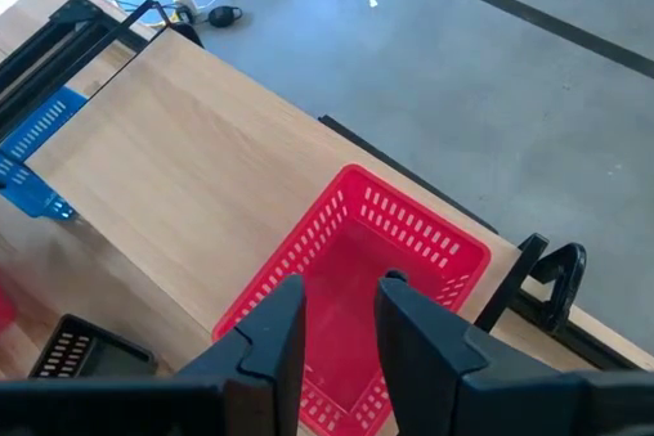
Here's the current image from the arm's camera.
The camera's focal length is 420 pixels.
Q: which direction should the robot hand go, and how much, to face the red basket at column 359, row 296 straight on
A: Shift it 3.4 centimetres to the right and 10.9 centimetres down.
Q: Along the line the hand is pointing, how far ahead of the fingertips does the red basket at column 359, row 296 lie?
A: That'd be 17.9 centimetres.
